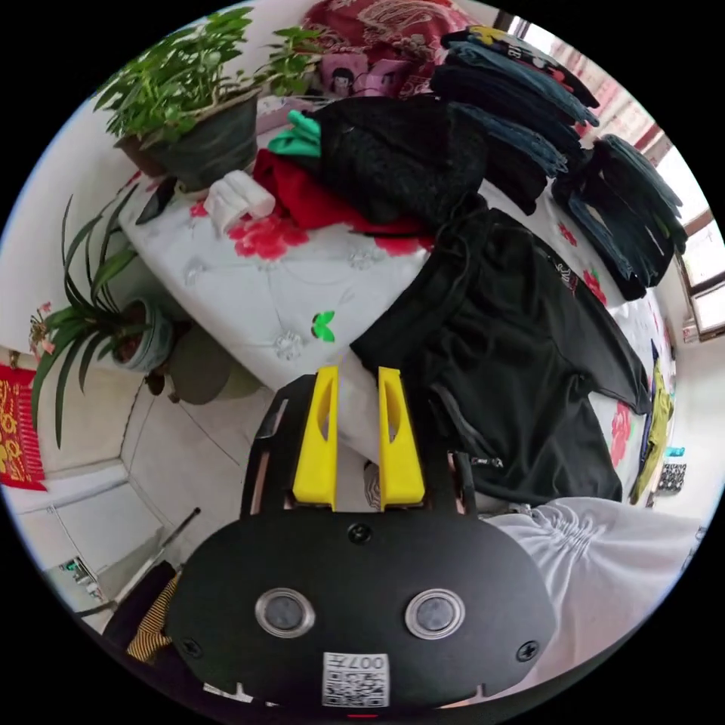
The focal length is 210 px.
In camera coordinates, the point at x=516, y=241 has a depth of 274 mm.
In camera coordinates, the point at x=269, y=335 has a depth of 242 mm.
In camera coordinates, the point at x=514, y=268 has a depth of 284 mm.
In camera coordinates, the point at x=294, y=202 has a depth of 236 mm.
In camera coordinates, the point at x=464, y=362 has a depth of 225 mm.
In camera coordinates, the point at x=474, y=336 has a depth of 229 mm.
